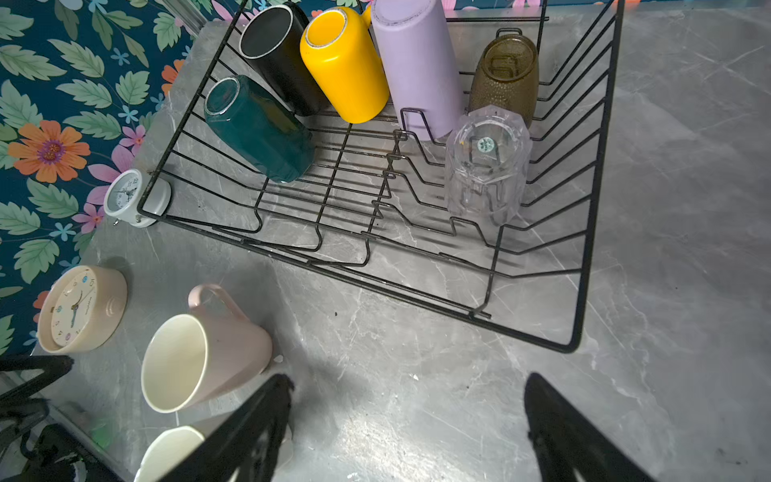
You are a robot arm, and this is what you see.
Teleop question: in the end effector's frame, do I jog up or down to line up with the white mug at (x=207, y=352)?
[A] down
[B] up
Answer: [A]
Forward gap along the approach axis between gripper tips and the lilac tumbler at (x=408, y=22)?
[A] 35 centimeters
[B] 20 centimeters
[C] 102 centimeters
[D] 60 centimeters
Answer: [B]
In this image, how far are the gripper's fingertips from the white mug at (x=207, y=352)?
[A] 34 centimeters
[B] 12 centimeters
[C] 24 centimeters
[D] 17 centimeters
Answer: [C]
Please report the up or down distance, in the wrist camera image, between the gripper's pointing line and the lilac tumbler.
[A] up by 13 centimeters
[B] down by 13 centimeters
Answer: [A]
